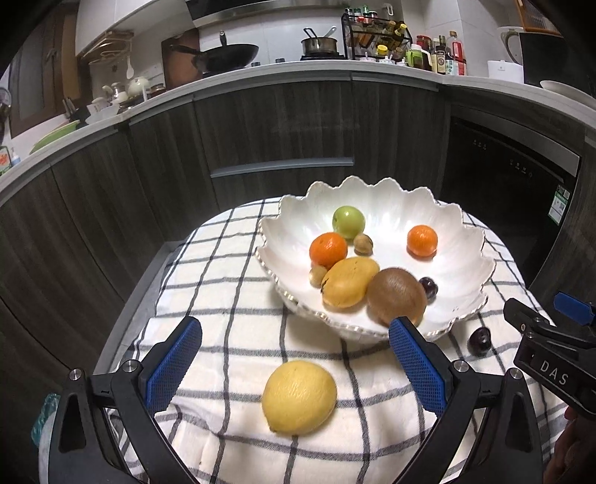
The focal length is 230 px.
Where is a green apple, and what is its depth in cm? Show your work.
Position in the image: (348, 222)
Edges: (334, 211), (361, 233)
Size in the image = √((361 - 334)² + (233 - 211)²) = 35 px
Physical size ≈ 4.8 cm
Depth = focal length × physical size / size in the image = 230 × 4.8 / 35 = 31.5 cm
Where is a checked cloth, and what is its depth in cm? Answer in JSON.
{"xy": [230, 298], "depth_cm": 27.5}
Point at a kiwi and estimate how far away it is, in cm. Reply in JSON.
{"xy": [396, 295], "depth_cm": 19.3}
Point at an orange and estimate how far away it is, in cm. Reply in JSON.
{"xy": [327, 250], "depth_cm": 26.3}
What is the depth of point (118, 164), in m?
0.716
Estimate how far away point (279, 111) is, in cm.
71.8
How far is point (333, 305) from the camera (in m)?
0.226
